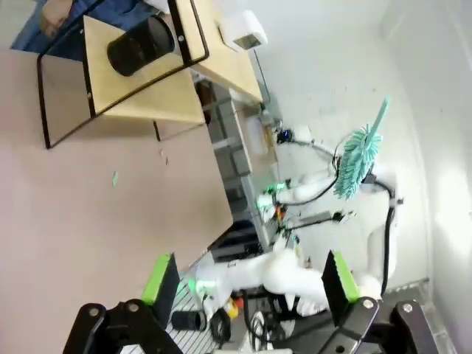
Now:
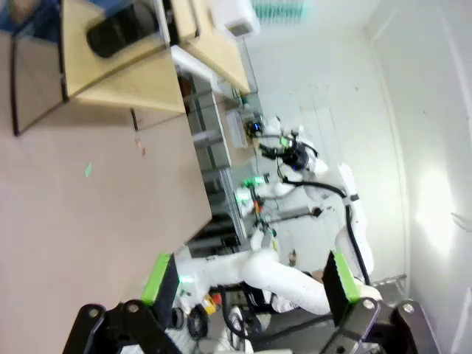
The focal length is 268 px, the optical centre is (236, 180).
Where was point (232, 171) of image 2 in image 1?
[253, 178]
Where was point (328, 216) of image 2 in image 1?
[350, 221]
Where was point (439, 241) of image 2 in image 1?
[460, 242]
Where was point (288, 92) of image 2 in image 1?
[307, 98]
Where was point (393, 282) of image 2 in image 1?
[416, 286]
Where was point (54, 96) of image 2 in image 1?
[81, 112]
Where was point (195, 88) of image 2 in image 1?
[216, 96]
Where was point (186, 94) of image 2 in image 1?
[207, 102]
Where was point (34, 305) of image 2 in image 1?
[64, 302]
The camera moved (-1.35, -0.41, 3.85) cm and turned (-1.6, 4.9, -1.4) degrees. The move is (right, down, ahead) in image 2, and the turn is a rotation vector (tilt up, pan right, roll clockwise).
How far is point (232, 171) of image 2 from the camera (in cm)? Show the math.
Match in image 1: (253, 178)
Lens distortion: small
With the camera's turn undone = (253, 178) rotated by (1.6, -4.9, 1.4) degrees = (230, 171)
Shift in x = 230 - 232 = -2 px, too small to triangulate
Depth by eye ~ 212.9 cm
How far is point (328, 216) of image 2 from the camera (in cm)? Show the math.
Match in image 1: (350, 221)
Lens distortion: too large to triangulate
Depth by eye ~ 367.1 cm
